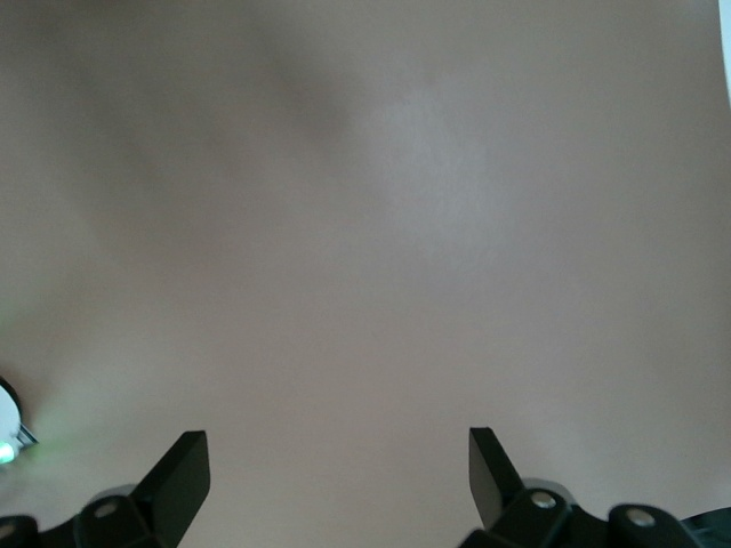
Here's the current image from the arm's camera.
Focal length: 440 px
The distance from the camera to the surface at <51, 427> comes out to 24.8 in.
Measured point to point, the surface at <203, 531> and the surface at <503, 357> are 21.8 in apart.
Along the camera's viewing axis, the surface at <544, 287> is 21.4 in out.
